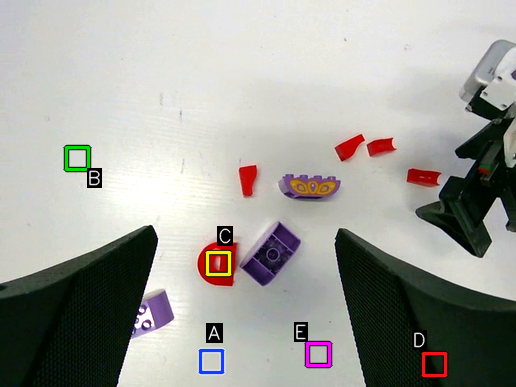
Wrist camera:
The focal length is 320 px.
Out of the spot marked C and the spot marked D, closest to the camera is the spot marked D.
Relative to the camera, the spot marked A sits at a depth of 0.335 meters.
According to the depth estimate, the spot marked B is 0.338 meters from the camera.
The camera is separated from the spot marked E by 0.350 meters.
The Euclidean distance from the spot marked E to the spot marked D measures 0.318 meters.
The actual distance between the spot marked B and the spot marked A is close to 0.261 meters.
